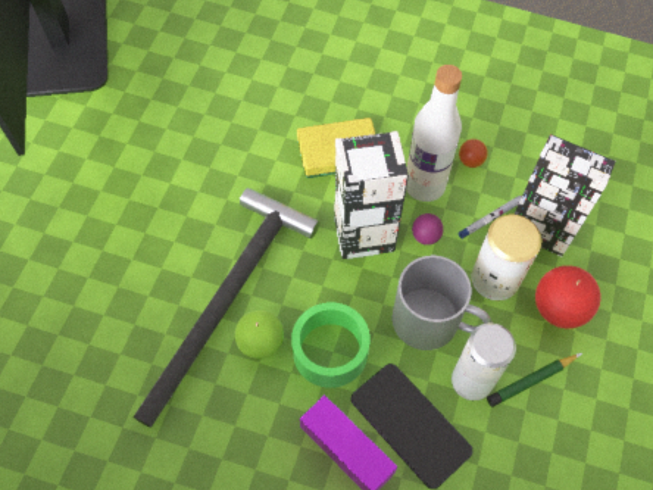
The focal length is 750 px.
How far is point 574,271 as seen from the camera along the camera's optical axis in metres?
0.929

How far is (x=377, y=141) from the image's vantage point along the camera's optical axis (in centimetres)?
87.8

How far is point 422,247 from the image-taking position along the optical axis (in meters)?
1.026

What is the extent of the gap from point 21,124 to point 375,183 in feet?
1.513

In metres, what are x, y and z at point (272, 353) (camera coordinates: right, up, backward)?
(-0.066, -0.134, -0.927)

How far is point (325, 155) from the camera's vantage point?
106.5 centimetres

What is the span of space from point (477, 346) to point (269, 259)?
1.075 ft

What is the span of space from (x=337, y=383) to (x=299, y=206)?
267 mm

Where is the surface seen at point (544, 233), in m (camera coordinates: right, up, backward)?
(0.293, 0.016, -0.993)

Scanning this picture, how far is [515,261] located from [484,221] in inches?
6.27

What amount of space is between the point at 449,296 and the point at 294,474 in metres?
0.300

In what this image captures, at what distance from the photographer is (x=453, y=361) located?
0.948 metres

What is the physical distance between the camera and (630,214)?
3.453 ft

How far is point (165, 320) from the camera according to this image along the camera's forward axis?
0.975 metres

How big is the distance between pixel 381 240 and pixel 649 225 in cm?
39.1

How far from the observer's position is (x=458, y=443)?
0.890 meters

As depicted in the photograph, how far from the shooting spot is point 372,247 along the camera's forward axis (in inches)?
39.40

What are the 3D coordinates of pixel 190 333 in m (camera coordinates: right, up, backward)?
(-0.169, -0.110, -0.942)
